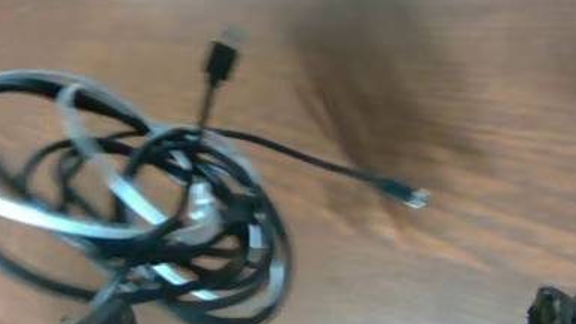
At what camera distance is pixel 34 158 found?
0.565m

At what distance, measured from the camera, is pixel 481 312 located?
0.276 m

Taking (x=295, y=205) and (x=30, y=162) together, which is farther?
(x=30, y=162)

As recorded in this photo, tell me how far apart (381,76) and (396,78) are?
0.012 meters

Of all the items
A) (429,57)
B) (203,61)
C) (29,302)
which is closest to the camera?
(429,57)

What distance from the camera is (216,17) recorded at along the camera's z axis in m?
0.482

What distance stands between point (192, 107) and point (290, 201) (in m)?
0.152

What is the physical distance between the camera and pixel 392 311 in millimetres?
305

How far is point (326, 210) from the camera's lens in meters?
0.353

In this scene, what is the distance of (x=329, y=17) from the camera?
1.322 feet

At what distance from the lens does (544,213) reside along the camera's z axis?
0.895 feet

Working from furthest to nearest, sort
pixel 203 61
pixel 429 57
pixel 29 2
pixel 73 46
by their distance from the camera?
1. pixel 29 2
2. pixel 73 46
3. pixel 203 61
4. pixel 429 57

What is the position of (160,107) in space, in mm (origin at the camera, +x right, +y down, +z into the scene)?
(-126, -54, 487)

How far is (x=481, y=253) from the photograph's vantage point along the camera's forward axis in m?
0.285

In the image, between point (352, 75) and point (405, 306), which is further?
point (352, 75)

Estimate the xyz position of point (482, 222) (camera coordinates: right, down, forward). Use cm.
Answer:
(12.0, 3.7, 29.0)

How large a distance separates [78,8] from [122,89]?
0.593ft

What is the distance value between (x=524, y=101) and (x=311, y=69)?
169mm

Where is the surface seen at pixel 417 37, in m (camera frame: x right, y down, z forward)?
(0.096, -0.092, 0.352)

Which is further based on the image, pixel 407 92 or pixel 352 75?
pixel 352 75

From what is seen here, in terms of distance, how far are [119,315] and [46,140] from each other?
55.7cm

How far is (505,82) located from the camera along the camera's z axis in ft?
1.008

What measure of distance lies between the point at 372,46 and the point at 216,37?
0.560 feet
